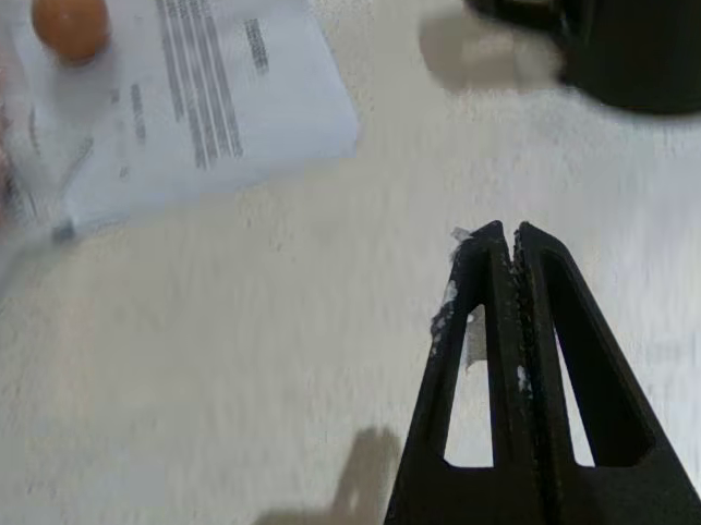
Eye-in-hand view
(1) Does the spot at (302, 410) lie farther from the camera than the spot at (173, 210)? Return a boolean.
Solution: False
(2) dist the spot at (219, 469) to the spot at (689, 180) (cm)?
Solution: 28.4 cm
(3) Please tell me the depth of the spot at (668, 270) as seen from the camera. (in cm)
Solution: 34.2 cm
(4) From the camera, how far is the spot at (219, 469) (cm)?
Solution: 33.5 cm
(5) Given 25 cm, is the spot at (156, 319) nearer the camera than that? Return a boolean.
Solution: False
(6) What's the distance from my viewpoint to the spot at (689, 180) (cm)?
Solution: 36.5 cm
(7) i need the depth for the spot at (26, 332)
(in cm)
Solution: 39.0 cm
